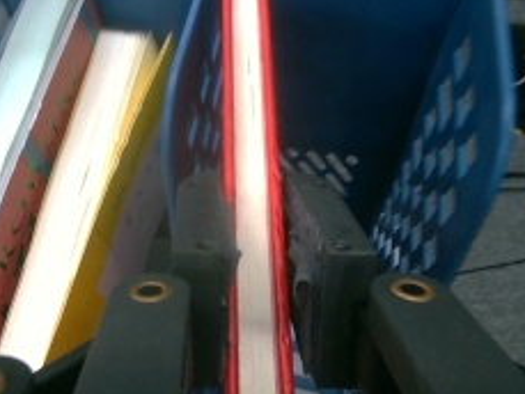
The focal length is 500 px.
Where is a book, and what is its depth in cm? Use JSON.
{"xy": [58, 303], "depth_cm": 15.3}
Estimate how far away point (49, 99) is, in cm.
17.6
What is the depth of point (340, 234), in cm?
7.8
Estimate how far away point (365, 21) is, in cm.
18.6
